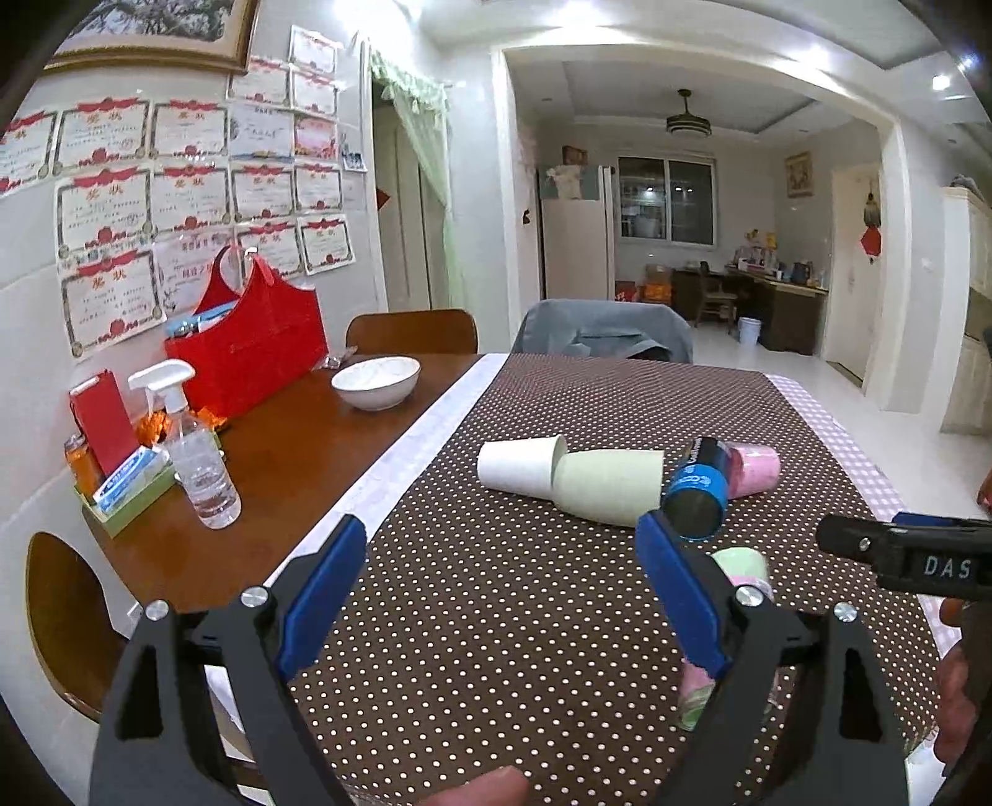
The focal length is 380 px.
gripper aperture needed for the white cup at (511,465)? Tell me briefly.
Approximately 5.7 centimetres.
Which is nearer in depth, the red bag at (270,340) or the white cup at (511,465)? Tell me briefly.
It's the white cup.
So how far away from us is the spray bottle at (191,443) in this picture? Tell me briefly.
Estimated at 34.1 centimetres.
